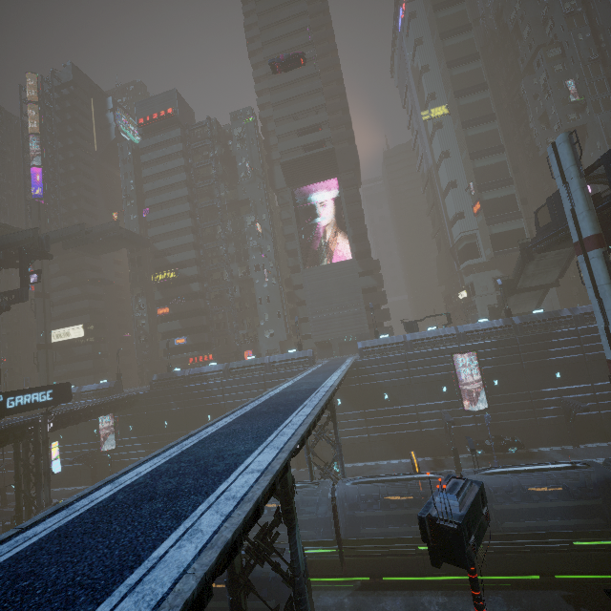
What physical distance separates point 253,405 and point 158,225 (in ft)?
171

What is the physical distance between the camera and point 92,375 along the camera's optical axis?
59125 mm

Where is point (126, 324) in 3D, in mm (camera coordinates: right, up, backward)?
(-41089, -4273, -70125)

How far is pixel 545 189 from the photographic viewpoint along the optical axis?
61812mm

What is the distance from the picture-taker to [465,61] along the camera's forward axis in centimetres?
5459

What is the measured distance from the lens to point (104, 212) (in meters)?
69.4

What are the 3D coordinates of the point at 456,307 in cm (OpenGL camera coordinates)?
(3294, -52, -6650)

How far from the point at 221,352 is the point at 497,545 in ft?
151

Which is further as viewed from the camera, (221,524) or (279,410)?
(279,410)

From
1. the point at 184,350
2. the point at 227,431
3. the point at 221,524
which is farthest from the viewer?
the point at 184,350

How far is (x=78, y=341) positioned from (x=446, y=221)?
7849cm

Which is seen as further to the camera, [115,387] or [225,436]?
[115,387]

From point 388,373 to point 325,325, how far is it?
15.7 metres

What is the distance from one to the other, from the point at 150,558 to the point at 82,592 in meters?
0.80

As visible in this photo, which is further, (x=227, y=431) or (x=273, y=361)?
(x=273, y=361)

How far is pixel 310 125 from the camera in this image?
5053 centimetres

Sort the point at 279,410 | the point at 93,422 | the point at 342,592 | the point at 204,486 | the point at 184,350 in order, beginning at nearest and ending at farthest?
the point at 204,486 → the point at 279,410 → the point at 342,592 → the point at 93,422 → the point at 184,350

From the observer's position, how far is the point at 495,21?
2665 inches

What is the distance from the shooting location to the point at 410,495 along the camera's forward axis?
19.2 m

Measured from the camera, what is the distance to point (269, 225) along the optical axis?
181 feet

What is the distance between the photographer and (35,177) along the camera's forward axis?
64250 mm

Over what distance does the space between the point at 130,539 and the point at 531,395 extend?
131 ft

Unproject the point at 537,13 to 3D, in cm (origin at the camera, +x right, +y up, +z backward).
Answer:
(4145, 5200, -5447)
